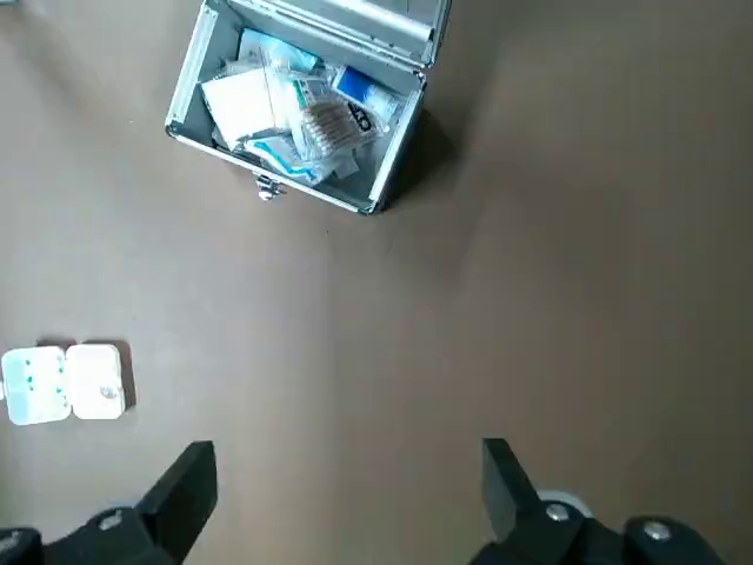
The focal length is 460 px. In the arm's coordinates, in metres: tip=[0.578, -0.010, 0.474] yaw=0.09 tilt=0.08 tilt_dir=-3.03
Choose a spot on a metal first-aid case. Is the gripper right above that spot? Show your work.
Metal first-aid case: at (388, 40)
Spot straight below the gripper: (400, 284)
Gap right in the image ≈ -0.006 m
Gap up in the image ≈ 0.264 m
Image right, in the arm's axes = (cos(yaw), sin(yaw)) = (cos(0.09), sin(0.09)) = (0.996, 0.090)
Image up, in the arm's axes = (-sin(yaw), cos(yaw)) = (-0.090, 0.996)
Move = gap right × image right + gap up × image up = -0.006 × (0.996, 0.090) + 0.264 × (-0.090, 0.996) = (-0.030, 0.262) m
Target = tip + move = (0.578, -0.010) + (-0.030, 0.262) = (0.548, 0.252) m
Length of the move = √((-0.030)² + 0.262²) = 0.264 m
Lined up (within 0.02 m)? 0.264 ≥ 0.02, so no
